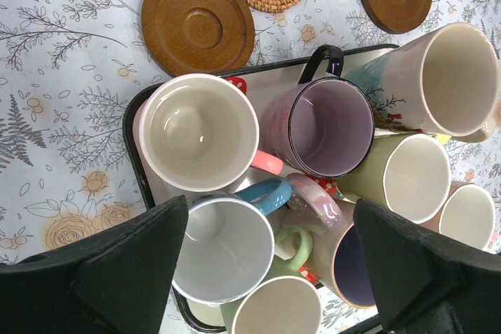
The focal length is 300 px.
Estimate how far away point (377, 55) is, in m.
0.368
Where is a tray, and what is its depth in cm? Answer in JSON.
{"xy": [261, 86], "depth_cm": 32.4}
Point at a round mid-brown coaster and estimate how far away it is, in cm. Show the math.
Pixel: (197, 31)
Edges: (144, 37), (254, 37)
Size in the image = 254 − 144 = 110 px
True size ≈ 10.6 cm
Distance = focal length × true size / size in the image = 300 × 10.6 / 110 = 28.9 cm
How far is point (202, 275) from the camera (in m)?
0.239
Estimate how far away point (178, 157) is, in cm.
29.2
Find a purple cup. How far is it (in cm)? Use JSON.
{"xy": [316, 122], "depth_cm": 34.6}
